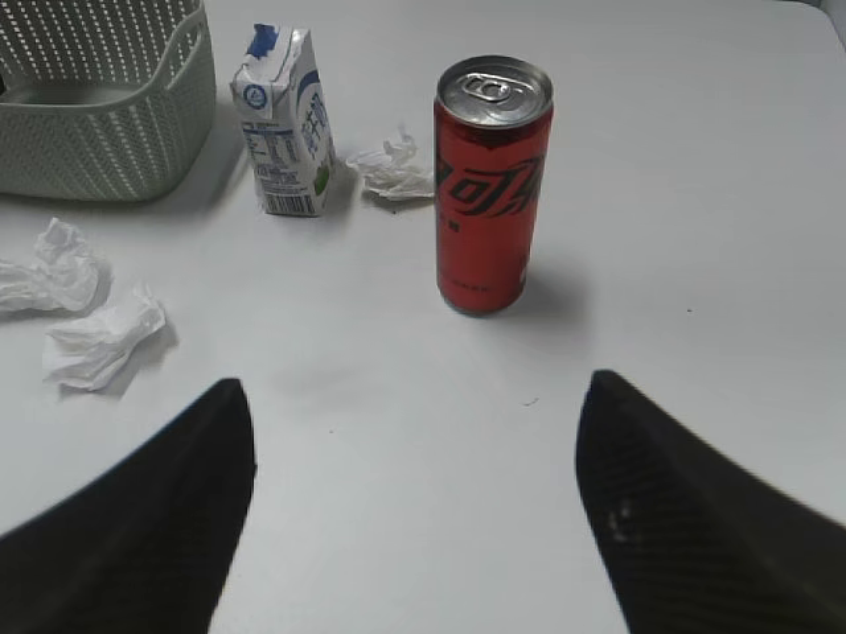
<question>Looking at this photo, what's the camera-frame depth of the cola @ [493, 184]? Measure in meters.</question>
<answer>0.31</answer>
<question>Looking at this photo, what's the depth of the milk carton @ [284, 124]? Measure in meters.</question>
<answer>0.39</answer>
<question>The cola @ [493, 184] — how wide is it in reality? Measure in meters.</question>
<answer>0.05</answer>
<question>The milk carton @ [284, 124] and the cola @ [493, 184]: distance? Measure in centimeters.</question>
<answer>15</answer>
